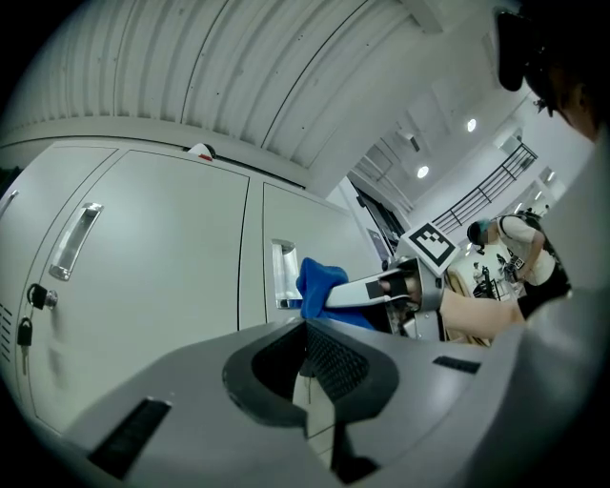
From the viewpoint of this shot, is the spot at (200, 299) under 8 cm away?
no
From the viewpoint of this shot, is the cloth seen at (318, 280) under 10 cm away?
no
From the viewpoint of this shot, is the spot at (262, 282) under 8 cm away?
no
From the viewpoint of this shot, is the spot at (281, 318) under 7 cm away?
no
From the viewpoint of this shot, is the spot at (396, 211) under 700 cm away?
yes
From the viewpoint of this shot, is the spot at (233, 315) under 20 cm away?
yes
